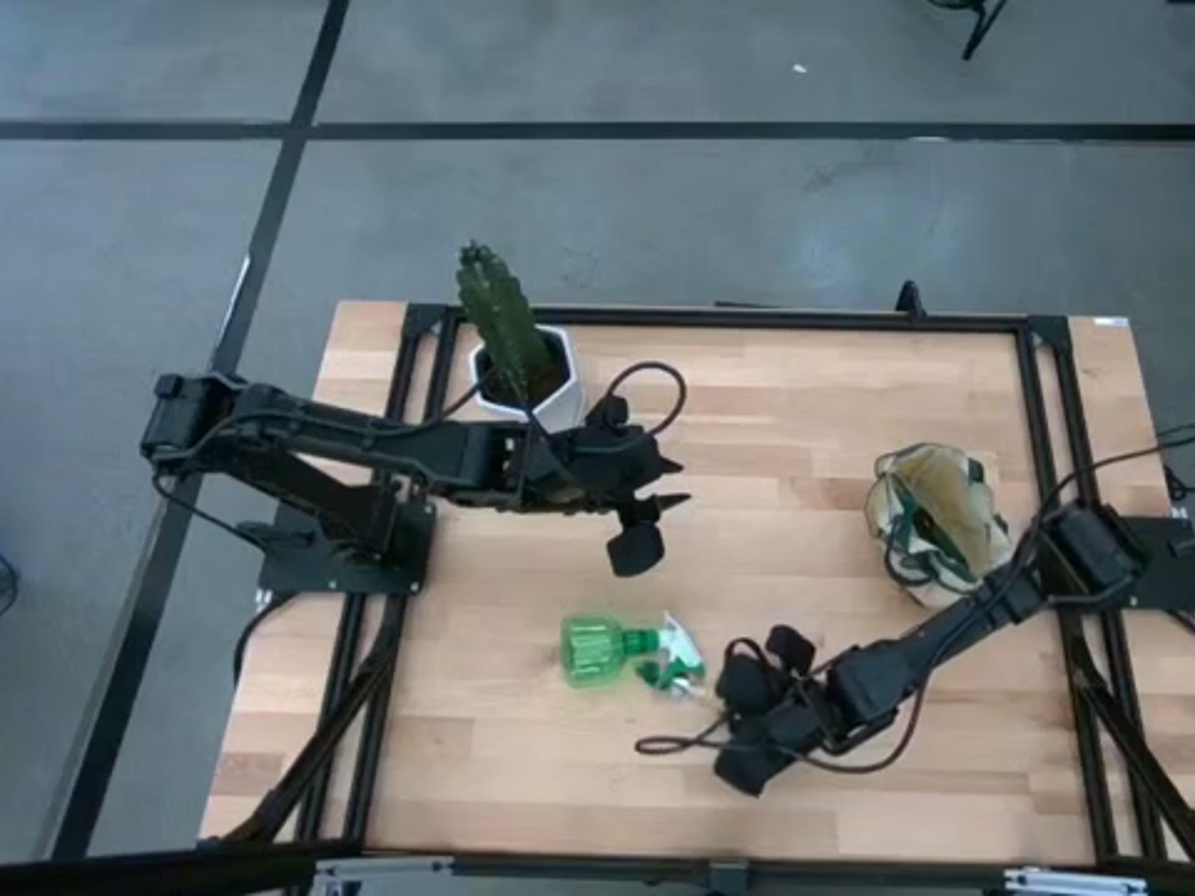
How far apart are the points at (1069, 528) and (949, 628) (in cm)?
13.6
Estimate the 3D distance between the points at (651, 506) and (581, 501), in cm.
7.8
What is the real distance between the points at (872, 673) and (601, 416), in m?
0.384
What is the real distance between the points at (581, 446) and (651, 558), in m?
0.153
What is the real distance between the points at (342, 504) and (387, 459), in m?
0.218
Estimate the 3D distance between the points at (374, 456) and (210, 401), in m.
0.158
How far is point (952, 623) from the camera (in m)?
0.708
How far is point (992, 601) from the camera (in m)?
0.684
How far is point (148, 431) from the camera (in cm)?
68.3
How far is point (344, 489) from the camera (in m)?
0.884
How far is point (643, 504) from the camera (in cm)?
83.3
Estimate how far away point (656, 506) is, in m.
0.831
